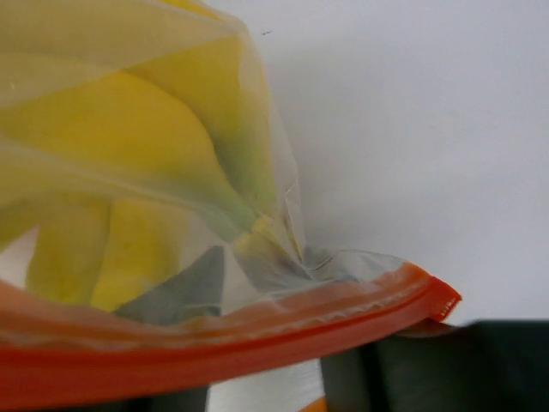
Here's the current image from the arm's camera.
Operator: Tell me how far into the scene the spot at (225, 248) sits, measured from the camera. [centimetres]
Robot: About 20.2 centimetres
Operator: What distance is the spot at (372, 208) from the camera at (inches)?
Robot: About 8.4 inches
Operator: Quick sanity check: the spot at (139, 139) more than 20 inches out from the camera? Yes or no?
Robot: No
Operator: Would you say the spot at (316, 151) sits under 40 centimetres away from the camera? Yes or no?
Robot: Yes
